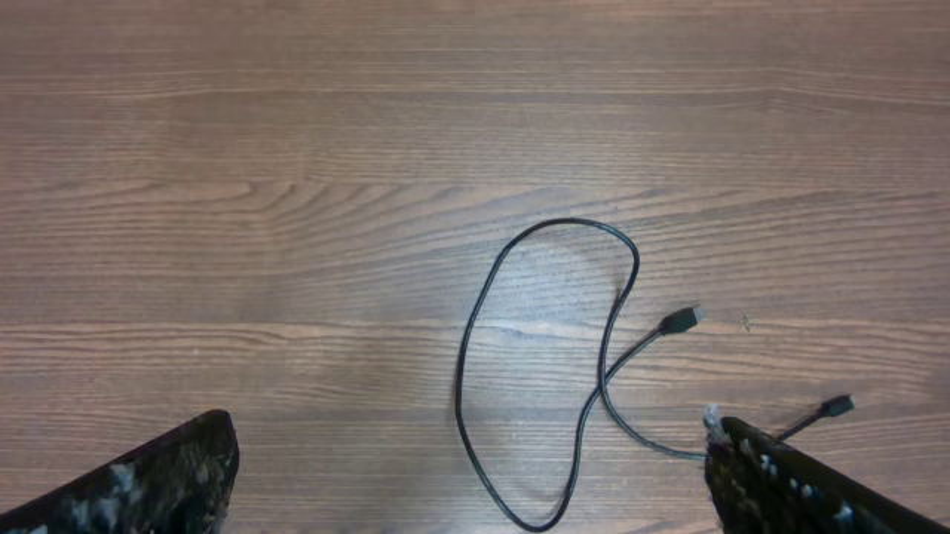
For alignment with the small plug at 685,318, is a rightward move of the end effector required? Yes.
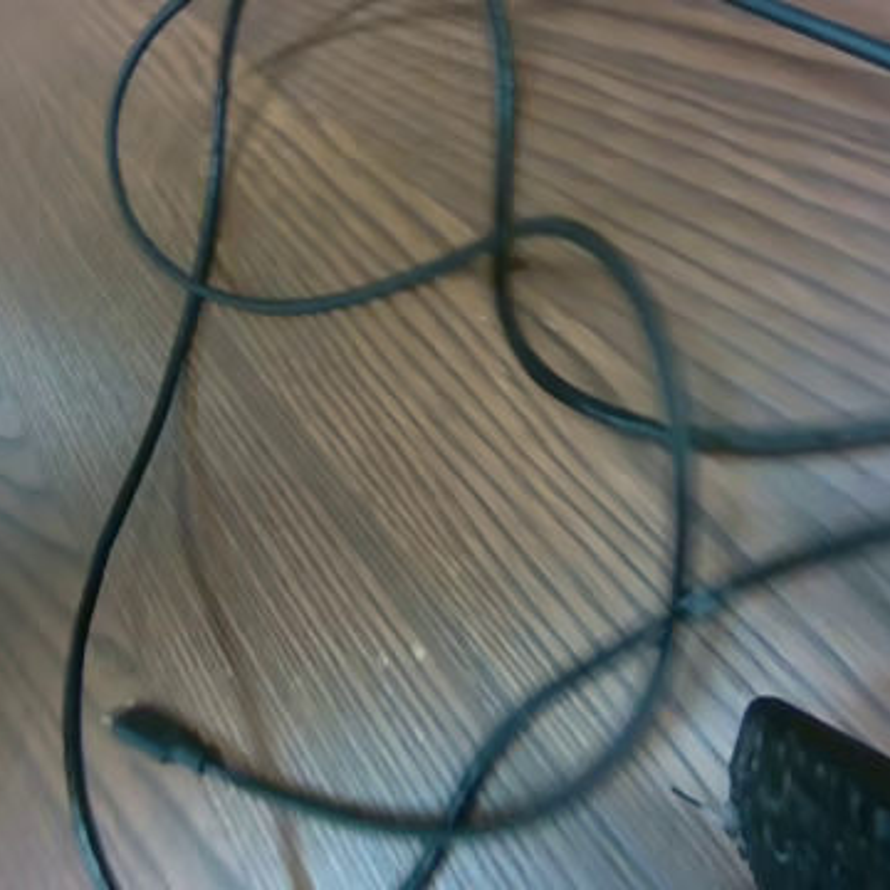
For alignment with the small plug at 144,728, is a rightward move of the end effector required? No.
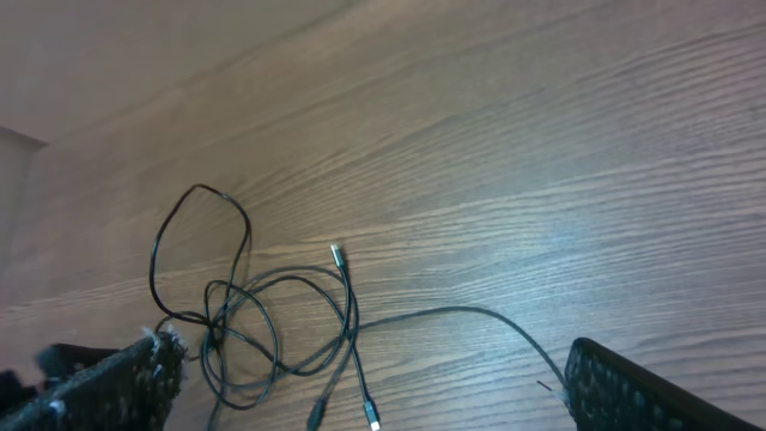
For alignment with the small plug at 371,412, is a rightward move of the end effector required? No.
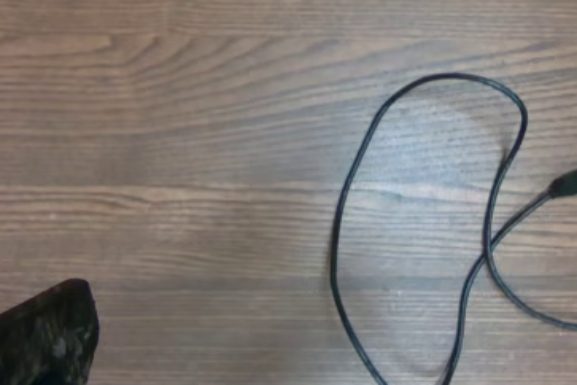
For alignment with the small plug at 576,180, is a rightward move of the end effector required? Yes.
